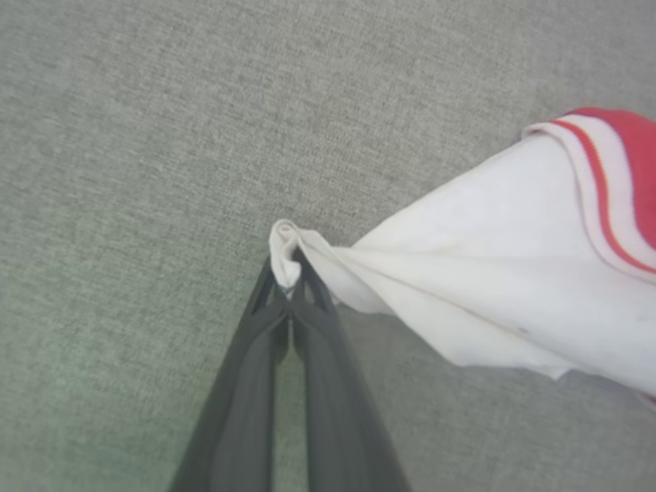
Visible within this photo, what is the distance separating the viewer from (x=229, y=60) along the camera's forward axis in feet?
0.40

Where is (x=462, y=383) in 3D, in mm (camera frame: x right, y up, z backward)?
(48, -50, -124)

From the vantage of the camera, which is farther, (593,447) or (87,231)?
(593,447)

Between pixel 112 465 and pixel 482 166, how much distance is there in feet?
0.55

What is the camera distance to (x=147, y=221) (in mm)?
111

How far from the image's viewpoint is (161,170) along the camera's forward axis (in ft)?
0.37

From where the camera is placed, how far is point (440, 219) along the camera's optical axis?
119 millimetres

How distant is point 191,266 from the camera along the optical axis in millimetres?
112

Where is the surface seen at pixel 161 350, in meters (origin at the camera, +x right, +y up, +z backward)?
(-0.056, -0.035, -0.109)

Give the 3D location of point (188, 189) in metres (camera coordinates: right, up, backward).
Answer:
(-0.050, 0.020, -0.115)

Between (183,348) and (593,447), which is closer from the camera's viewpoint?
(183,348)

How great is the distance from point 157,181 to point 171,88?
0.04 meters

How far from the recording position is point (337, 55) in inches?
5.11

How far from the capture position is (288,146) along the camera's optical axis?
121 mm

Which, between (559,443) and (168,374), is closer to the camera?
(168,374)

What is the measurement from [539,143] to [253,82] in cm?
11.2

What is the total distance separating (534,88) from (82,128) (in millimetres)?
180

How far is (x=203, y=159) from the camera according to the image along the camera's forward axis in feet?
0.38

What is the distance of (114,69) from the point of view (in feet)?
0.38

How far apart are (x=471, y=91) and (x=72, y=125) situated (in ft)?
0.50

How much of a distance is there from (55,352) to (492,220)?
15.6cm
